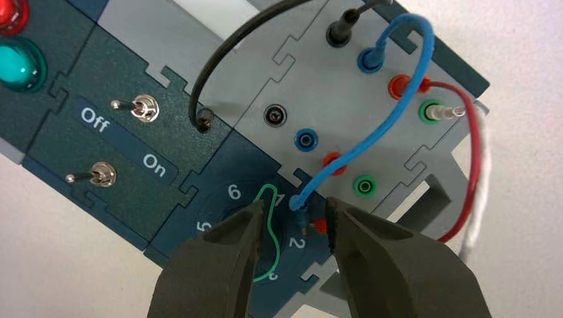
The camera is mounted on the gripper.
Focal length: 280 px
Input: To move the red plug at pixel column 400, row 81 away from the middle of the image, do I slide it right or left?
Output: Right
Input: Sweeping your eyes across this photo in one direction, from which side, right or left, should you start so that the near-row blue socket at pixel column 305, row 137 is seen before the red plug?
Output: Left
Input: If paint floods the photo upward from the bottom, does the red plug stay clear of it longer than the near-row blue socket?
Output: Yes
